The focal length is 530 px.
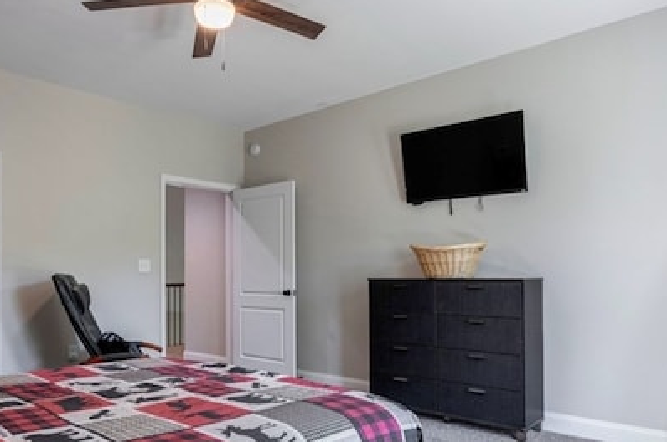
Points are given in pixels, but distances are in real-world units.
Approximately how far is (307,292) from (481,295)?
192cm

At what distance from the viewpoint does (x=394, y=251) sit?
4.51 m

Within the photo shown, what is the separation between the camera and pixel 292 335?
4.83 meters

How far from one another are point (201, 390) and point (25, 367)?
289 cm

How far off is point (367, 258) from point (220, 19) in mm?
2607

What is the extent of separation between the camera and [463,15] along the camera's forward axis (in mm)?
3425

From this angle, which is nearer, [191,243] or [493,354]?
[493,354]

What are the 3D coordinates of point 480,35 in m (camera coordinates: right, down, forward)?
(0.94, -1.20, 3.72)

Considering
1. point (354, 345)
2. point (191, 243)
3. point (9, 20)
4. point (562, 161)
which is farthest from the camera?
point (191, 243)

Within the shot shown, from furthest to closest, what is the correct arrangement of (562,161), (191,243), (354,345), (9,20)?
(191,243)
(354,345)
(562,161)
(9,20)

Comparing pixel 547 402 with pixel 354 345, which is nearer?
pixel 547 402

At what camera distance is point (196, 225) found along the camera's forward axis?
6254 mm

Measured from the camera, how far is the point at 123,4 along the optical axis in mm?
2518

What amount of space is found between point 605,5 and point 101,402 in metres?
3.48

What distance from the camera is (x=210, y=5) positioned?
2.50 meters

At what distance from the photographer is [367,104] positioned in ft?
15.6

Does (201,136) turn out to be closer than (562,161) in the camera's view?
No

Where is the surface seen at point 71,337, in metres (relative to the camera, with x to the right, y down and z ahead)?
(-2.17, 0.96, 4.07)

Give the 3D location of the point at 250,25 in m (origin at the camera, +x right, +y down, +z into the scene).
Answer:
(-0.53, -1.21, 3.38)

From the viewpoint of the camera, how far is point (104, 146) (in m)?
4.46

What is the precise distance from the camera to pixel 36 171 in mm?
3968

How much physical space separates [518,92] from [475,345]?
5.92 feet

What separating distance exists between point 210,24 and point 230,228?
3150 millimetres
